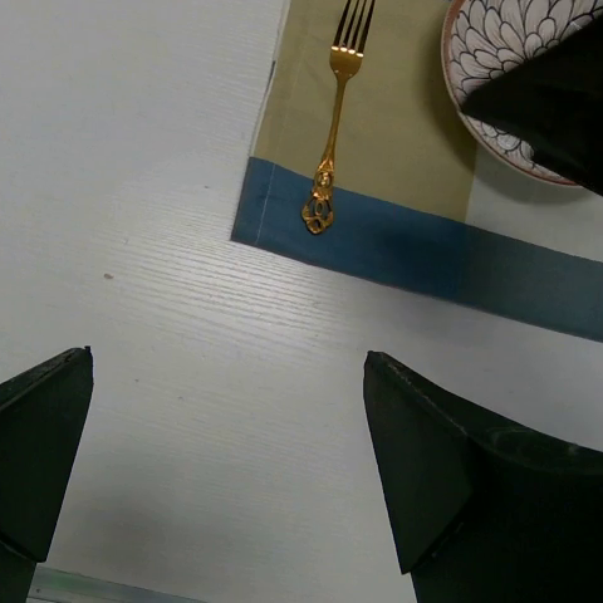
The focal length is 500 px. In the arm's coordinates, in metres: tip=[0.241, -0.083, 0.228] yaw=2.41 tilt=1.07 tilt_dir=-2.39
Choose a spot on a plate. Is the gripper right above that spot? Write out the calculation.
Plate: pixel (491, 37)
Where the gripper would land: (192, 379)
Gap right in the picture: about 0.246 m
Gap up in the picture: about 0.291 m
Picture right, in the arm's axes = (cos(yaw), sin(yaw)) = (cos(2.41), sin(2.41)) = (-0.744, 0.668)
Picture up, in the arm's axes = (-sin(yaw), cos(yaw)) = (-0.668, -0.744)
Move = gap right * picture right + gap up * picture up = 0.246 * (-0.744, 0.668) + 0.291 * (-0.668, -0.744) = (-0.377, -0.052) m
Goal = tip + move = (0.241, -0.083) + (-0.377, -0.052) = (-0.136, -0.135) m
Length of the move = sqrt((-0.377)^2 + (-0.052)^2) = 0.381 m
Lined up (within 0.02 m)? 0.381 >= 0.02, so no
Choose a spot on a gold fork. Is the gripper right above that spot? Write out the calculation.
Gold fork: pixel (351, 38)
Where the gripper would land: (192, 379)
Gap right in the picture: about 0.123 m
Gap up in the picture: about 0.280 m
Picture right, in the arm's axes = (cos(yaw), sin(yaw)) = (cos(2.41), sin(2.41)) = (-0.744, 0.668)
Picture up, in the arm's axes = (-sin(yaw), cos(yaw)) = (-0.668, -0.744)
Move = gap right * picture right + gap up * picture up = 0.123 * (-0.744, 0.668) + 0.280 * (-0.668, -0.744) = (-0.279, -0.126) m
Goal = tip + move = (0.241, -0.083) + (-0.279, -0.126) = (-0.038, -0.209) m
Length of the move = sqrt((-0.279)^2 + (-0.126)^2) = 0.306 m
Lined up (within 0.02 m)? 0.306 >= 0.02, so no
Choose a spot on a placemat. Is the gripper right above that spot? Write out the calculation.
Placemat: pixel (437, 220)
Where the gripper would land: (192, 379)
Gap right in the picture: about 0.192 m
Gap up in the picture: about 0.127 m
Picture right, in the arm's axes = (cos(yaw), sin(yaw)) = (cos(2.41), sin(2.41)) = (-0.744, 0.668)
Picture up, in the arm's axes = (-sin(yaw), cos(yaw)) = (-0.668, -0.744)
Move = gap right * picture right + gap up * picture up = 0.192 * (-0.744, 0.668) + 0.127 * (-0.668, -0.744) = (-0.228, 0.034) m
Goal = tip + move = (0.241, -0.083) + (-0.228, 0.034) = (0.013, -0.049) m
Length of the move = sqrt((-0.228)^2 + 0.034^2) = 0.231 m
Lined up (within 0.02 m)? 0.231 >= 0.02, so no
